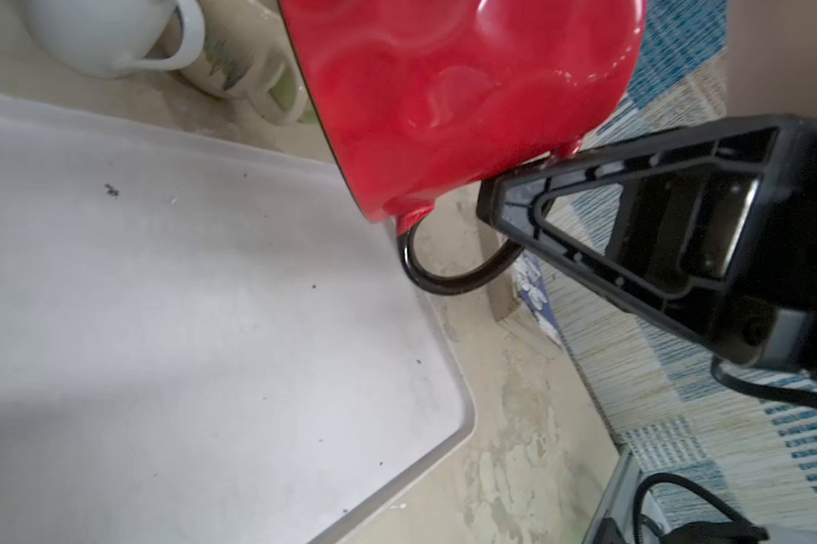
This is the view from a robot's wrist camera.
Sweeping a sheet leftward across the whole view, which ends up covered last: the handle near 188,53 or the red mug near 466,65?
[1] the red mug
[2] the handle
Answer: 2
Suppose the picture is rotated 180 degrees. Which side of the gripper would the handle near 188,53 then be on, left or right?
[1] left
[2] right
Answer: 2
